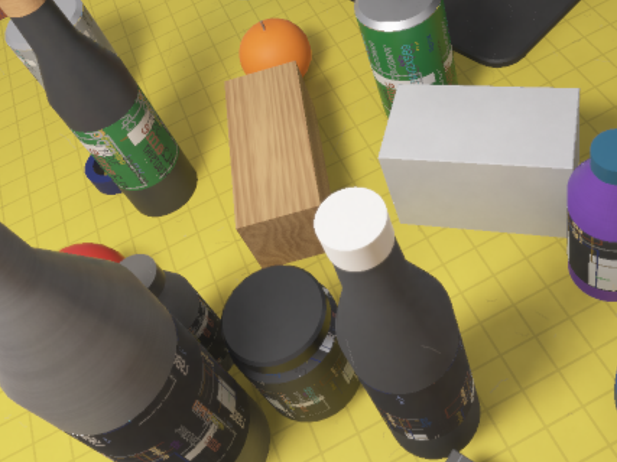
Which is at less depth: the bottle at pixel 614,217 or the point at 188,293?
the bottle at pixel 614,217
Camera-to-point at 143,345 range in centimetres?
35.3 centimetres
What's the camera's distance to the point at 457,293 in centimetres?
52.0 centimetres
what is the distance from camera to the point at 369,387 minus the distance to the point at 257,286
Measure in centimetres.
-6.9 centimetres
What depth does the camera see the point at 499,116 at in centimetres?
48.4 centimetres
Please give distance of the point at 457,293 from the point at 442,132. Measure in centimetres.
11.6 centimetres
